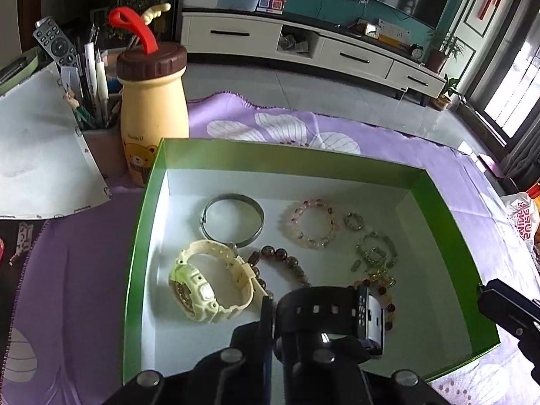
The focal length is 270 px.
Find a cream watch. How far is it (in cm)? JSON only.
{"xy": [193, 292], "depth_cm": 16.6}
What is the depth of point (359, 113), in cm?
144.0
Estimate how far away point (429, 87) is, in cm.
167.4
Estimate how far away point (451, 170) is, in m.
0.44
